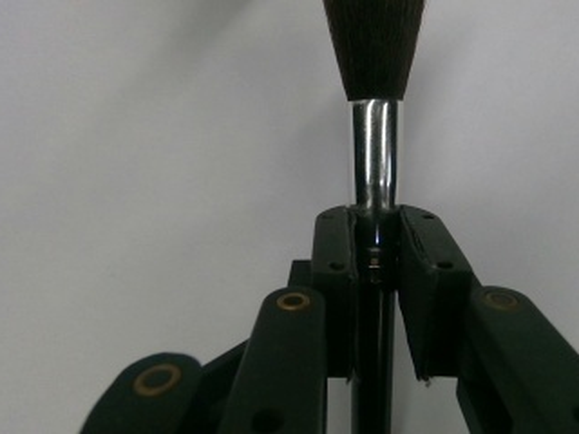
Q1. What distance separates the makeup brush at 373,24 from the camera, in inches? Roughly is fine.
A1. Its depth is about 3in.

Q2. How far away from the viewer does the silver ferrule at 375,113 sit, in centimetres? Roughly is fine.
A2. The camera is 8cm from the silver ferrule at 375,113.

